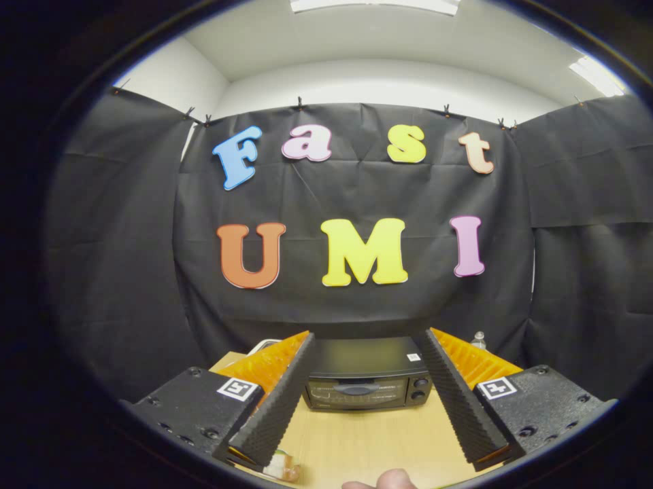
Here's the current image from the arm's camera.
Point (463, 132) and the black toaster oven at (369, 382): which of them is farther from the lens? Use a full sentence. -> Out of point (463, 132) and the black toaster oven at (369, 382), the one further from the camera is point (463, 132).
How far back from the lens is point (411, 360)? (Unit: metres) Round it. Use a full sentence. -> From the lens, point (411, 360) is about 0.47 m away.
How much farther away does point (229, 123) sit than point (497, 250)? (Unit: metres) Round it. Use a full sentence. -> Behind point (497, 250), at a greater camera distance, sits point (229, 123), by 0.16 m.
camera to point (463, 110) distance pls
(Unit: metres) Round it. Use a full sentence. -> The distance from the camera to point (463, 110) is 0.87 m.
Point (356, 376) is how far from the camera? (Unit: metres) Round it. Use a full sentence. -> The range from the camera to point (356, 376) is 0.43 m.
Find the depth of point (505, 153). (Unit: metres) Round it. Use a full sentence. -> Seen from the camera, point (505, 153) lies at a depth of 0.81 m.
